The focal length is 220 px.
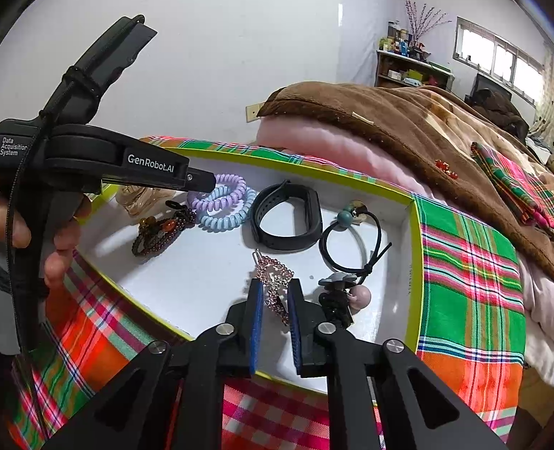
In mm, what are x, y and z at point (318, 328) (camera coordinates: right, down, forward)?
(16, 38, 75)

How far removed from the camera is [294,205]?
0.637ft

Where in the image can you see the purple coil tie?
(221,190)

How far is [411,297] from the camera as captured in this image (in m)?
0.110

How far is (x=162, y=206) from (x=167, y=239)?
52 millimetres

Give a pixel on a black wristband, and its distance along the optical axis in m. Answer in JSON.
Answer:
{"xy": [287, 216], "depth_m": 0.186}

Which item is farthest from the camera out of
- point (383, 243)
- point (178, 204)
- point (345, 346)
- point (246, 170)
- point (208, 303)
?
point (246, 170)

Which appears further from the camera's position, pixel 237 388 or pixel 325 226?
pixel 325 226

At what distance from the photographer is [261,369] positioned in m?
0.105

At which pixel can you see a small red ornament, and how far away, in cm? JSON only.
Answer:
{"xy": [446, 169], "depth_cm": 30.7}

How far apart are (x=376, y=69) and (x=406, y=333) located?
7.599 ft

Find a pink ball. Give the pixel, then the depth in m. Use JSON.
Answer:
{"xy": [361, 297], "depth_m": 0.120}

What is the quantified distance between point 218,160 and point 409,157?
0.905ft

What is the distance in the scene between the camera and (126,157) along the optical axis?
0.077 meters

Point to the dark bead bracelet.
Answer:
(160,230)

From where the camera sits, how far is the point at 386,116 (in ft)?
1.135

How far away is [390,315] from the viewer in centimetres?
12.1

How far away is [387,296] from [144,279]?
0.581ft

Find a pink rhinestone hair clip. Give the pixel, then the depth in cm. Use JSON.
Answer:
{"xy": [275, 280], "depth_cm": 13.7}

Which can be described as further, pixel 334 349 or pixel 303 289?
pixel 303 289

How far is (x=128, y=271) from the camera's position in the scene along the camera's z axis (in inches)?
5.85

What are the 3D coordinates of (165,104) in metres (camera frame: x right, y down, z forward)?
(-0.454, -0.498, 0.731)

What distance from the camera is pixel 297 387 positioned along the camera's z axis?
0.250 feet
